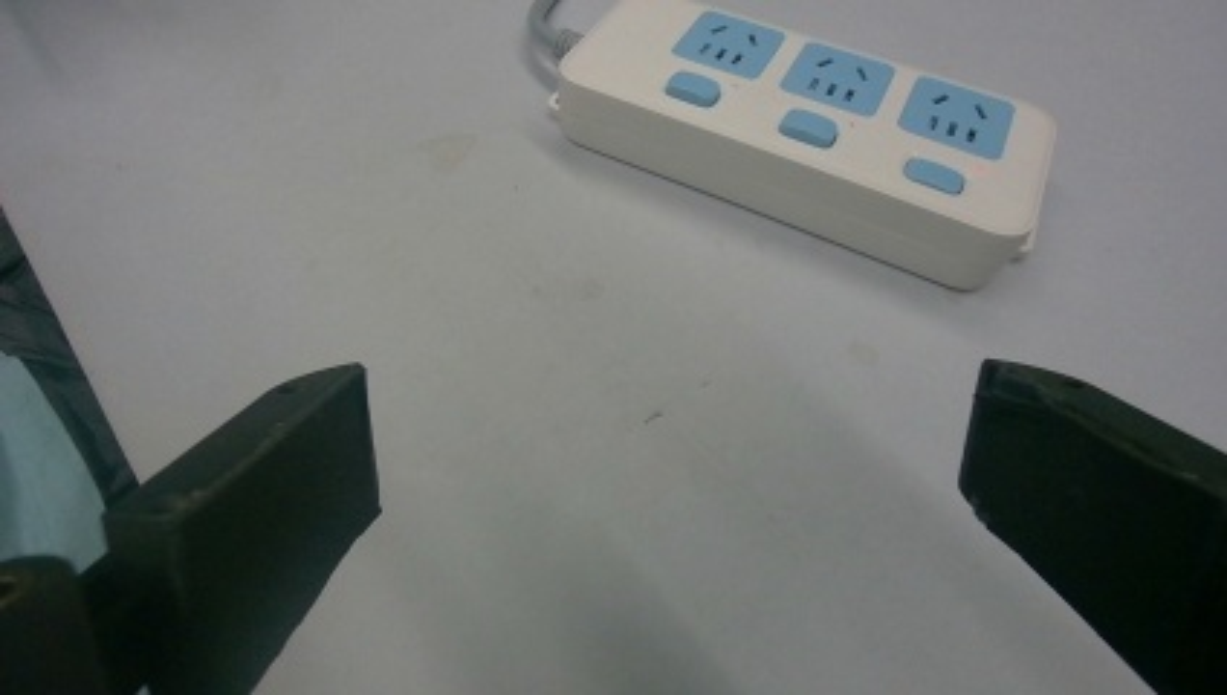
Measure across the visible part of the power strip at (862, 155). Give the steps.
Actual span ≈ 16.2 cm
Opposite edges: (563, 63), (1036, 209)
Span in pixels = sqrt((1036 - 563)^2 + (209 - 63)^2) = 495 px
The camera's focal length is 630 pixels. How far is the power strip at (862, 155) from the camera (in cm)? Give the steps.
Distance from the camera = focal length * actual span / span in pixels = 630 * 16.2 / 495 = 20.6 cm
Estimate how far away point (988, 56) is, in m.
0.28
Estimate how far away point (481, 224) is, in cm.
22.2
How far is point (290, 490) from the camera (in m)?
0.07
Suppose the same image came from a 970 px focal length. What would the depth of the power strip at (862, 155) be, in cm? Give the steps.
Distance from the camera = focal length * actual span / span in pixels = 970 * 16.2 / 495 = 31.7 cm
